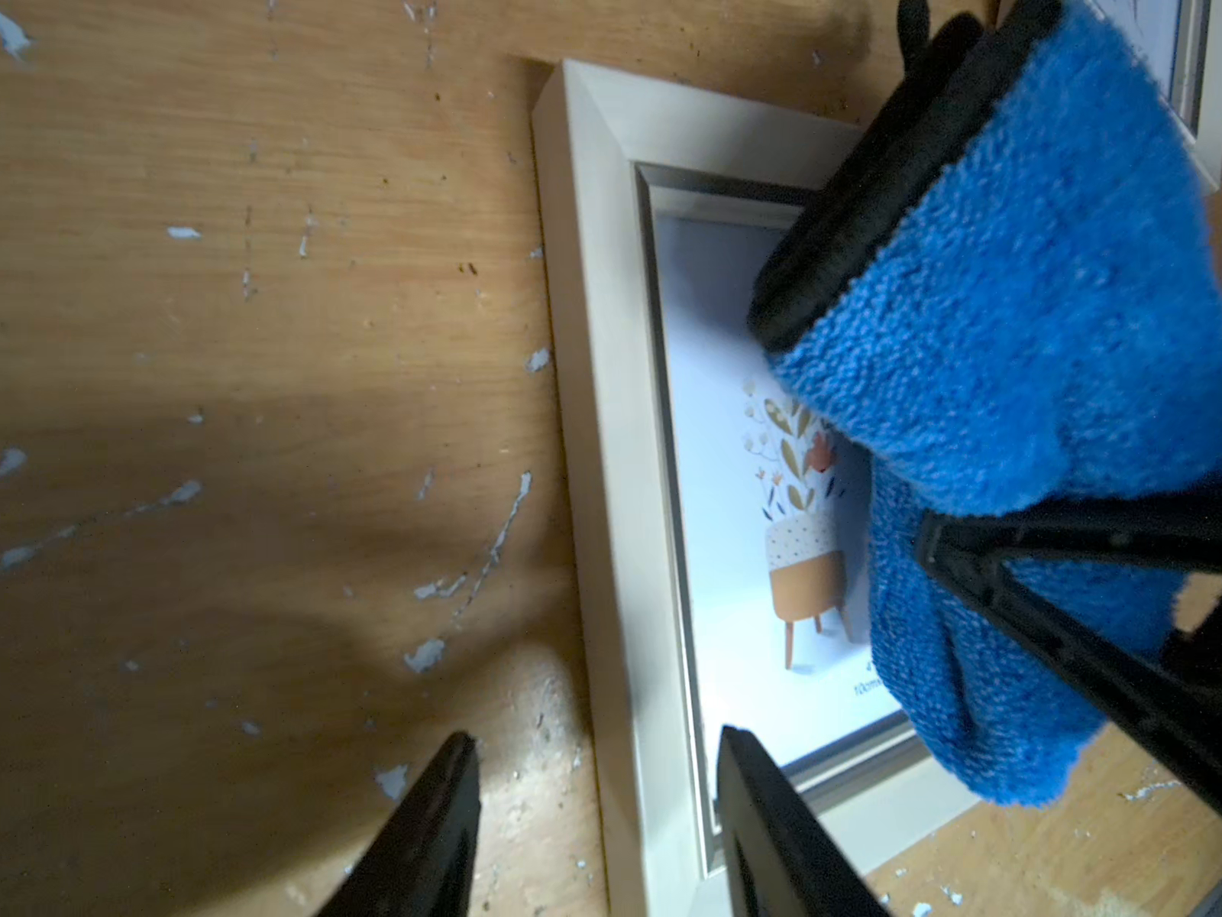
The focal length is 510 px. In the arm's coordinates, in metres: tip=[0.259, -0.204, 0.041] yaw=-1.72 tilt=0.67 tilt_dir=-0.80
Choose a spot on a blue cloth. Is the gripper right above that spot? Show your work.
Blue cloth: at (1023, 351)
Going straight down, the gripper lands at: (524, 687)
Error right in the picture ≈ 0.062 m
Error up in the picture ≈ 0.066 m
Picture right, in the arm's axes = (cos(yaw), sin(yaw)) = (cos(-1.72), sin(-1.72)) = (-0.149, -0.989)
Picture up, in the arm's axes = (-sin(yaw), cos(yaw)) = (0.989, -0.149)
Move = error right * picture right + error up * picture up = 0.062 * (-0.149, -0.989) + 0.066 * (0.989, -0.149) = (0.056, -0.071) m
New position = tip + move = (0.259, -0.204) + (0.056, -0.071) = (0.315, -0.275) m
Distance to move = sqrt(0.056^2 + (-0.071)^2) = 0.090 m
Lined up (within 0.02 m)? 0.090 >= 0.02, so no
